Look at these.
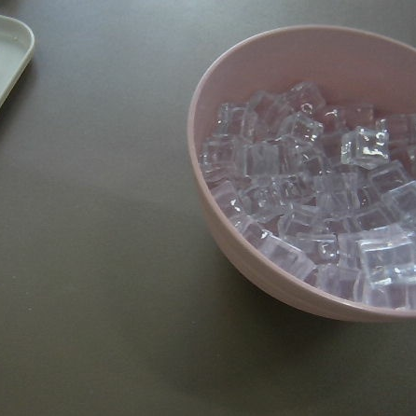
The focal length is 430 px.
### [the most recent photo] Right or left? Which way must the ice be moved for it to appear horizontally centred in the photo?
left

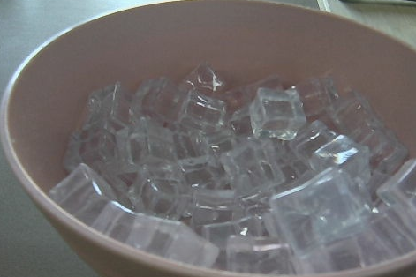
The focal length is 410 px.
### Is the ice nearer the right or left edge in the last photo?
right

